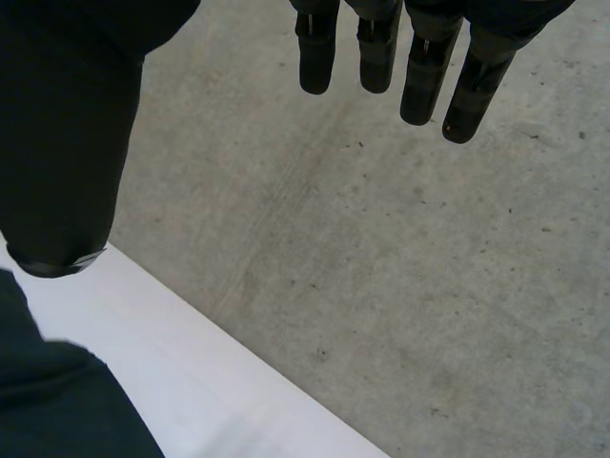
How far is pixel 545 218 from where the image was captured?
1.891 ft

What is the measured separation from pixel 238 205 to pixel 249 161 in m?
0.09

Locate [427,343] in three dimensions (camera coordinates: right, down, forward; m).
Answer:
(0.207, 0.193, 0.616)

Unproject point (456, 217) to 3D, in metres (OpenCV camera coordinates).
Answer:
(0.252, -0.014, 0.612)

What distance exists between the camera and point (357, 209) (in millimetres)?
657

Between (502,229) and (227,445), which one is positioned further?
(502,229)

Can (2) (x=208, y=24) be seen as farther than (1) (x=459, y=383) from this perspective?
Yes

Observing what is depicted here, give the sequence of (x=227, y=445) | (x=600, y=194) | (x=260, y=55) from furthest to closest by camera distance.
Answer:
1. (x=260, y=55)
2. (x=600, y=194)
3. (x=227, y=445)

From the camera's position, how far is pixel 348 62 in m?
0.67

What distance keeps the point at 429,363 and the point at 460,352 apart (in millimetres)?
53

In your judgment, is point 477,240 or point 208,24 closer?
point 477,240

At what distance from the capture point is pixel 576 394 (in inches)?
21.84

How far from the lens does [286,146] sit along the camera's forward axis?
2.292 feet

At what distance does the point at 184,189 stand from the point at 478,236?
549mm

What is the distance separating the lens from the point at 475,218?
60.4 centimetres

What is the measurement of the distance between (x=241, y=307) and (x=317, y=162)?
0.30 m

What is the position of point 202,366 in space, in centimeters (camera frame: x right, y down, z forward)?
(-14.9, 21.1, 56.2)

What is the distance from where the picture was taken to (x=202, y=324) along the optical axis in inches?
26.98

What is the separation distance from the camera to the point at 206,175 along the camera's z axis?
741mm

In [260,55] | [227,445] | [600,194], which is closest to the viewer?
[227,445]

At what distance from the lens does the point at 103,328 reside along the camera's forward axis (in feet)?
1.69

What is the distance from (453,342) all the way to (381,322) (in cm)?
11.6

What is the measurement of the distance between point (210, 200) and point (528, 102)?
577mm
